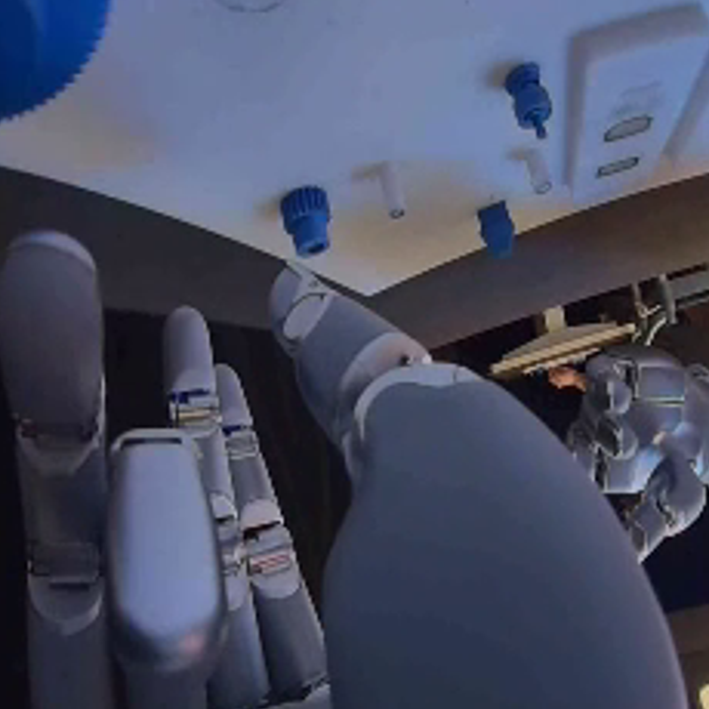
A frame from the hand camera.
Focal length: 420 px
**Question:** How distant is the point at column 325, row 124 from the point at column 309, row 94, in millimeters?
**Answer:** Roughly 17mm.

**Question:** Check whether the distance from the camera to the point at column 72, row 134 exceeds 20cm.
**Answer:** Nope.

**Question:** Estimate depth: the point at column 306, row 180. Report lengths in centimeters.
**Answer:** 17.7cm from the camera.

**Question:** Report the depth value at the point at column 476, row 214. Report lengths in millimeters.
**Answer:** Roughly 252mm from the viewpoint.

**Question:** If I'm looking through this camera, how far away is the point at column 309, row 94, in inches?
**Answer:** That's 5.2in.

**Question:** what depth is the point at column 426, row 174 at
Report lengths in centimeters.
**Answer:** Depth: 19.7cm.

